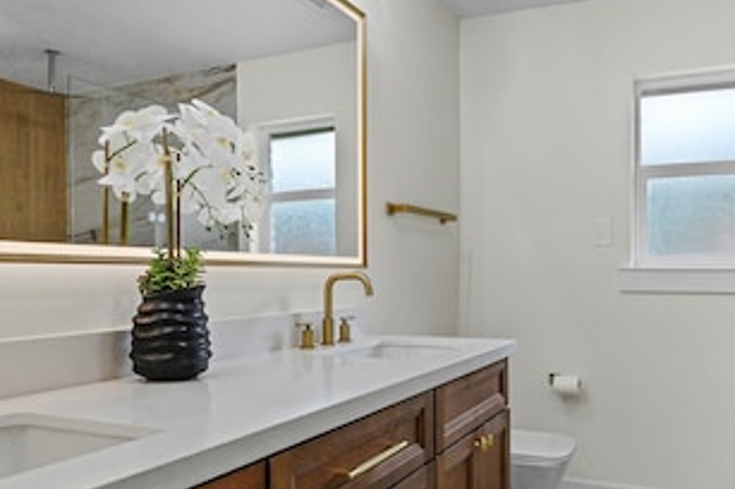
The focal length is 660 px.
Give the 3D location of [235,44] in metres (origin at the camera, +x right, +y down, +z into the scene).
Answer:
(-0.32, -0.50, 1.80)

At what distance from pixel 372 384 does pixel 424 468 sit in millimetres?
296

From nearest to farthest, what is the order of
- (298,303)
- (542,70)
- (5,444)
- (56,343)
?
(5,444) < (56,343) < (298,303) < (542,70)

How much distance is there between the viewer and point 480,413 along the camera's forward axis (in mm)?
1707

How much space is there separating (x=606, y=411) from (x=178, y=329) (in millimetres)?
2101

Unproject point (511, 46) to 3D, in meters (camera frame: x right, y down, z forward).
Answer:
(0.68, -0.90, 3.11)

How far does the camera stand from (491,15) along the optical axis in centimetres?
315

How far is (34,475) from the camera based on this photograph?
70 cm

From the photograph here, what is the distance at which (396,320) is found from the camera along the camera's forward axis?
256cm

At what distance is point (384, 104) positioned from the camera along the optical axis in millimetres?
2536

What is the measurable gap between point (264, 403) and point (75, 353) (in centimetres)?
47

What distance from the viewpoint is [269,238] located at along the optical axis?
6.24ft

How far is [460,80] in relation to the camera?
10.6ft

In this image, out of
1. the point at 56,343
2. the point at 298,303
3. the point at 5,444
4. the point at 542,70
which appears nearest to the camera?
the point at 5,444

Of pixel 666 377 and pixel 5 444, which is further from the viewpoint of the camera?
pixel 666 377

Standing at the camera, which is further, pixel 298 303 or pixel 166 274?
pixel 298 303

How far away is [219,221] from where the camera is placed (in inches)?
66.3

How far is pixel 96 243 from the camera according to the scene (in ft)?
4.70

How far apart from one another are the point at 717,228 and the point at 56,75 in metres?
2.48

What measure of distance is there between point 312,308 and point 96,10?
0.98 m

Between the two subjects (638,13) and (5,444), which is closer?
(5,444)

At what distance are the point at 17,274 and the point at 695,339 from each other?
245 centimetres

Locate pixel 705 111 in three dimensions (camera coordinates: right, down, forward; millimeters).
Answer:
(1469, -570, 2787)
